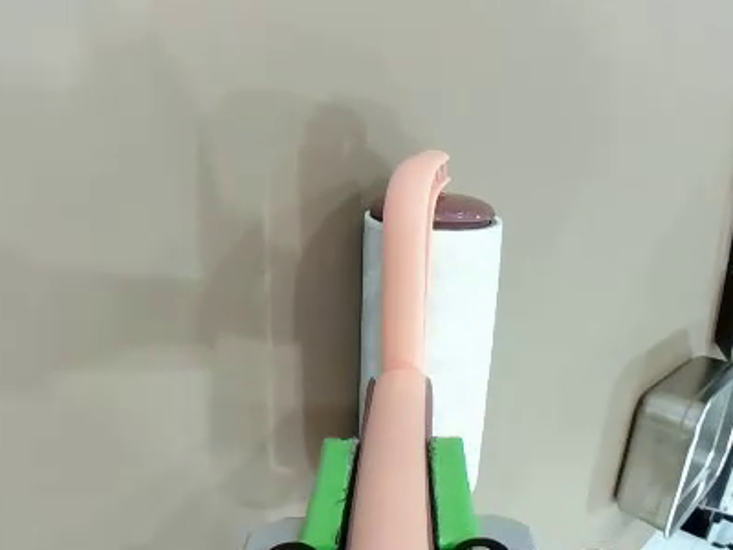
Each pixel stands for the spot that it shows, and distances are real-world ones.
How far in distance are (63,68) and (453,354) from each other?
0.136 m

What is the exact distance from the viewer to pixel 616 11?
32.6 centimetres

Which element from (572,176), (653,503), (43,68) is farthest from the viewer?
(653,503)

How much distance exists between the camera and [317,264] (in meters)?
0.215

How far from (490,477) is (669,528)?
25.9 centimetres

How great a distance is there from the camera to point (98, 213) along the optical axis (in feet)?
0.514

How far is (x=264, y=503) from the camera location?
0.222 m

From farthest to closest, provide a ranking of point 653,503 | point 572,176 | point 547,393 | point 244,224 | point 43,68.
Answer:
point 653,503 → point 547,393 → point 572,176 → point 244,224 → point 43,68

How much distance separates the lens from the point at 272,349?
208 millimetres

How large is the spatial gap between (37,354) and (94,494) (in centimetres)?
4.7

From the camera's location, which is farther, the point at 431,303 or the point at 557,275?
the point at 557,275

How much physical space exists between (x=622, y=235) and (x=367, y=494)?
31.5cm

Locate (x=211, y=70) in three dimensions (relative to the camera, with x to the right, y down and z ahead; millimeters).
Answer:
(-42, -55, 171)

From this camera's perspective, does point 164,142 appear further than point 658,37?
No

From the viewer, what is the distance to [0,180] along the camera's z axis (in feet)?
0.448

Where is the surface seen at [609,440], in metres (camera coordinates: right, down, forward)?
(0.180, 0.122, 0.461)

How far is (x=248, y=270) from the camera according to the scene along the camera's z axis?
0.641 feet

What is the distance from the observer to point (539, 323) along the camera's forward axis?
0.333 meters

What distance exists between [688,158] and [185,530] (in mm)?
432

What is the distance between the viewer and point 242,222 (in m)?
0.190

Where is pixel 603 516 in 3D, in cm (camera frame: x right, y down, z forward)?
(19.8, 20.0, 50.6)

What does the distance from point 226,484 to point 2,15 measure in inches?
6.07

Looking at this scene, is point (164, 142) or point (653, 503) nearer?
point (164, 142)
